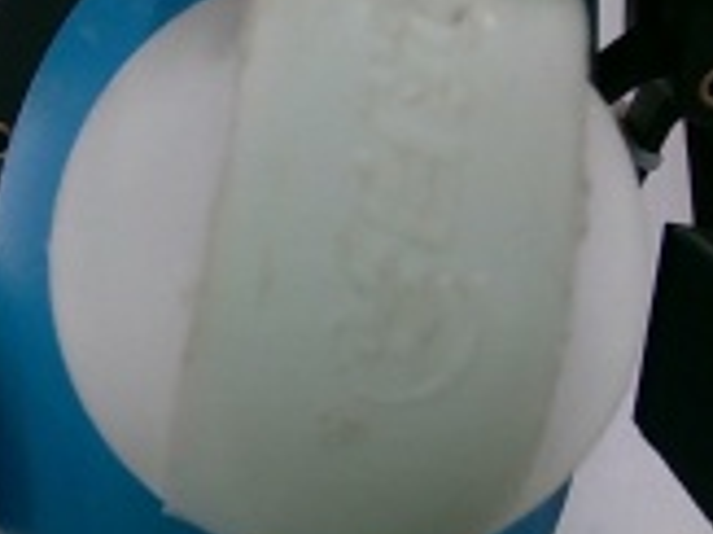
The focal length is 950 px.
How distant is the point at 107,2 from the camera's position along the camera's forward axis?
0.088 meters

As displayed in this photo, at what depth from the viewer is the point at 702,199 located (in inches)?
16.83

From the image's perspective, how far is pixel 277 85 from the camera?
0.061m

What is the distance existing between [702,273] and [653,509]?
0.219 metres

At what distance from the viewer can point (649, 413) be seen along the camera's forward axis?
129mm

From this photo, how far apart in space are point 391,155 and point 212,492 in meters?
0.027

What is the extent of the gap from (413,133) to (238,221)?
0.041 ft

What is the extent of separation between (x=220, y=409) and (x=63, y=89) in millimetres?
39

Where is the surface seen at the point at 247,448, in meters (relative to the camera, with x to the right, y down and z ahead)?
(-0.008, 0.013, 0.065)

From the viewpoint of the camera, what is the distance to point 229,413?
64 millimetres

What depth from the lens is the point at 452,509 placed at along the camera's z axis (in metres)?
0.069

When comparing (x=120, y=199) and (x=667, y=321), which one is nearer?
(x=120, y=199)

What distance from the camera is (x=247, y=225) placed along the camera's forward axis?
6.2 centimetres

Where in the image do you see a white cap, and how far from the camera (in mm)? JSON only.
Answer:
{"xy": [382, 247], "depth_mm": 62}

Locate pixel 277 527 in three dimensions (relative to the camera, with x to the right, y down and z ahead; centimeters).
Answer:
(-0.6, 1.9, 6.8)

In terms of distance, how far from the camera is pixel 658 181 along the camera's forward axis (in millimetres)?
320

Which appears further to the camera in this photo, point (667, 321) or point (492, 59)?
point (667, 321)
